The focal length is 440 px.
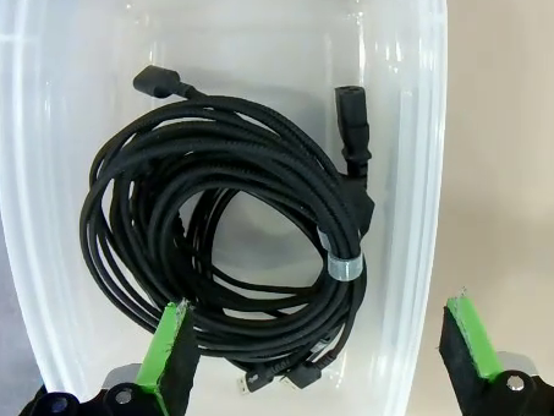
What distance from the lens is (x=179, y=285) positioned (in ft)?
0.797

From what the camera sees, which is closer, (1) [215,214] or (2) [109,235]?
(2) [109,235]

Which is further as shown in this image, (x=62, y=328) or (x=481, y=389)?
(x=62, y=328)

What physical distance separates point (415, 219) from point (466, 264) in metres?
0.144

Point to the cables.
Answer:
(224,226)

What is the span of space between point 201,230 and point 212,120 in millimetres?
111

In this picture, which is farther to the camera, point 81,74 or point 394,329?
point 81,74

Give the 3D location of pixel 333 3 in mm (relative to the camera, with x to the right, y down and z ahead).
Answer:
(33, -125, 250)

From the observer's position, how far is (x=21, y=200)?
21.1cm

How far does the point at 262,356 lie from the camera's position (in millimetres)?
243

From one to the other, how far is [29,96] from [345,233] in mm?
175

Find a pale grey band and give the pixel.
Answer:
(344, 266)

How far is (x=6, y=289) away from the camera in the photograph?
1.519 metres

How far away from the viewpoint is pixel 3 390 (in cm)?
172.9

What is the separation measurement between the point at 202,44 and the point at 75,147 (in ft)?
0.337

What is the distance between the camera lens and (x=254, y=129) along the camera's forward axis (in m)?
0.197

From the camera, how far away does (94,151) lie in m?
0.272

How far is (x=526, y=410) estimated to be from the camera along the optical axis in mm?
81

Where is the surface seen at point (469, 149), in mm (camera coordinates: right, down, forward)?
(127, -39, 274)
